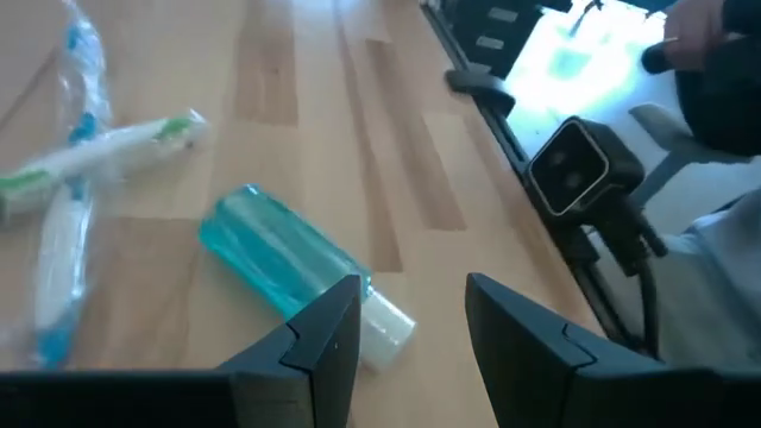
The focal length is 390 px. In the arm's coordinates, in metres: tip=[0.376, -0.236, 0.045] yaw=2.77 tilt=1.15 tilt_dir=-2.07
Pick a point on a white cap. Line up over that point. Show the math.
White cap: pixel (387, 331)
Spot straight below the gripper: (384, 341)
Gap right in the image ≈ 0.001 m
Gap up in the image ≈ 0.004 m
Image right, in the arm's axes = (cos(yaw), sin(yaw)) = (cos(2.77), sin(2.77)) = (-0.932, 0.363)
Image up, in the arm's axes = (-sin(yaw), cos(yaw)) = (-0.363, -0.932)
Move = gap right · image right + gap up · image up = 0.001 · (-0.932, 0.363) + 0.004 · (-0.363, -0.932) = (-0.002, -0.003) m
Goal = tip + move = (0.376, -0.236) + (-0.002, -0.003) = (0.374, -0.239) m
Length of the move = √((-0.002)² + (-0.003)²) = 0.004 m
Lined up before moving (within 0.02 m)? 0.004 < 0.02, so yes
